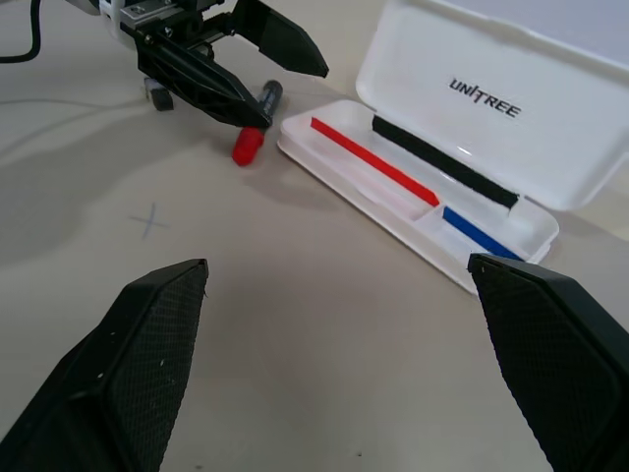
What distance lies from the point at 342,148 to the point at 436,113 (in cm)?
8.9

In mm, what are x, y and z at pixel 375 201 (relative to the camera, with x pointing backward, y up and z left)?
(-263, 24, -46)

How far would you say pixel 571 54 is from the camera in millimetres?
248

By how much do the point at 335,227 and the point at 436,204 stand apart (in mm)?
77

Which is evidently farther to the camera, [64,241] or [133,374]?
[64,241]

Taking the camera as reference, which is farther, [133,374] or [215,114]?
[215,114]

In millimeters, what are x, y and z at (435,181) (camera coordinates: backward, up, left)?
(-303, 43, -100)

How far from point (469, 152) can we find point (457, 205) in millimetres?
67

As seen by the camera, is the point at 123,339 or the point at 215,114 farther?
the point at 215,114

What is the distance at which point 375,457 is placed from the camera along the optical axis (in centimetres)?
15.6

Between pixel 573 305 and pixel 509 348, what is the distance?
2.1 cm

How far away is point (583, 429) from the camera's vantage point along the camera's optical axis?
2.42 inches

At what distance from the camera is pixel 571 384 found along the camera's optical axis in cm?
6.4

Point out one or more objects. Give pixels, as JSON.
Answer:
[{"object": "red marker", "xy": [252, 133]}]

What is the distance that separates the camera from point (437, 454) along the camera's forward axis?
0.15m

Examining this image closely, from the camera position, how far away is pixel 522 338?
7.8cm

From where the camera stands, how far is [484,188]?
0.957 feet

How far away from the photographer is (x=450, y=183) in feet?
0.99
